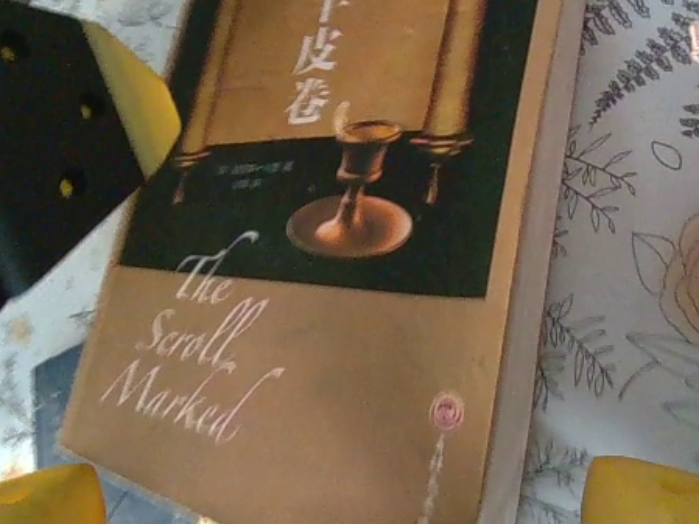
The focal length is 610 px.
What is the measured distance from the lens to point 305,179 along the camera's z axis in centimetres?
17.1

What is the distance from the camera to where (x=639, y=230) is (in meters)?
0.15

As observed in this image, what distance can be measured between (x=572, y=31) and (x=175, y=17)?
0.17 metres

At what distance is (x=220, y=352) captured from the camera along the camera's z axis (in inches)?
6.60

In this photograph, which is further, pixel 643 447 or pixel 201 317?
pixel 201 317

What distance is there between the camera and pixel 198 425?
0.535 ft

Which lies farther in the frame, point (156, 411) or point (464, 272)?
point (156, 411)

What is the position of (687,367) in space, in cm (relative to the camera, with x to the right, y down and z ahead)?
(7.6, 2.4, 13.8)

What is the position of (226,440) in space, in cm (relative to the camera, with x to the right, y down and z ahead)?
(-3.2, 4.6, 15.6)

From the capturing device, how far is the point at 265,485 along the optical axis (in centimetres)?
14.5

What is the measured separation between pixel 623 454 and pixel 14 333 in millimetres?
251

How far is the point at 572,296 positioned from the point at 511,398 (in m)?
0.04

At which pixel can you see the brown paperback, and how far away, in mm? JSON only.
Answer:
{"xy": [347, 201], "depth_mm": 161}

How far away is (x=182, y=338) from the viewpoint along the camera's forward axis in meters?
0.18

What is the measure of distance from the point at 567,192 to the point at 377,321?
6.1 cm

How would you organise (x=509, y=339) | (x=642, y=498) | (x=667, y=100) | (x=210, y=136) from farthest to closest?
(x=210, y=136) > (x=667, y=100) > (x=509, y=339) > (x=642, y=498)

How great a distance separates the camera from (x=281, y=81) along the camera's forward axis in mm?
188

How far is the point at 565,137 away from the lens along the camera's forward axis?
0.498ft
